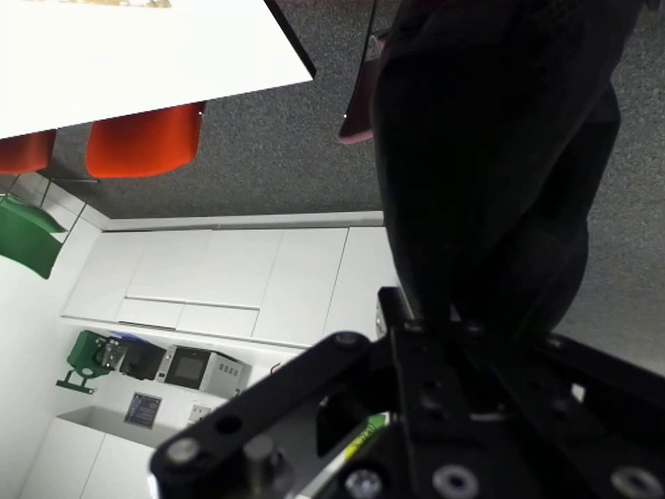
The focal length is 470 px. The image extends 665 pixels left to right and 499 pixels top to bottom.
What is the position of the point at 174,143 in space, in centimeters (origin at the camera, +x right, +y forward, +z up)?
(-39.4, 117.9, 26.4)

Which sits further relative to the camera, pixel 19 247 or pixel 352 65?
pixel 19 247

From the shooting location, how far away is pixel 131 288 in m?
3.321

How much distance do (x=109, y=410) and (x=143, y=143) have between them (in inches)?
120.05

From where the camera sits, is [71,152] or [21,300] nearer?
[71,152]

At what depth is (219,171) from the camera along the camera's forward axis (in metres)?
2.753

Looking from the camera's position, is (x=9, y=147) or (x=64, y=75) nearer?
(x=64, y=75)

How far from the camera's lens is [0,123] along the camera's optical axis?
1.273m

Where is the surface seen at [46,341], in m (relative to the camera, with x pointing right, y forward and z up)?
(-2.091, 3.441, -0.672)

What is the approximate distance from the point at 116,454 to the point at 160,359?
2.179 ft

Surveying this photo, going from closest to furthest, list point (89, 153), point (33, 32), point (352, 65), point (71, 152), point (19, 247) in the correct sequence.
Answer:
1. point (33, 32)
2. point (89, 153)
3. point (352, 65)
4. point (19, 247)
5. point (71, 152)

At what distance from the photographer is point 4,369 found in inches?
124.94

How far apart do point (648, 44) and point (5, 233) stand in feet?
10.120

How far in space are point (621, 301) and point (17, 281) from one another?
158.59 inches

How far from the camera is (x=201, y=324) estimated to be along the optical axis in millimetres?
2865

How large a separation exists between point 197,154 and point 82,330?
1941 millimetres

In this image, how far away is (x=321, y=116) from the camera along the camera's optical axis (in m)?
2.095

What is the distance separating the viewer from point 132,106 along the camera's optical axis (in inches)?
41.38

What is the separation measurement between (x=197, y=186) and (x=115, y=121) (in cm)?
166.6

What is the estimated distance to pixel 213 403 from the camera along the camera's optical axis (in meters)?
3.287

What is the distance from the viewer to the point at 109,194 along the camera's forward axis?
135.38 inches

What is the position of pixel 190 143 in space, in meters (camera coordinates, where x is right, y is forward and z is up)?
(-0.346, 1.146, 0.257)

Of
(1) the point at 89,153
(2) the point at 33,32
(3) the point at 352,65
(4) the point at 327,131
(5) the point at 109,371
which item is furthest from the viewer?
(5) the point at 109,371
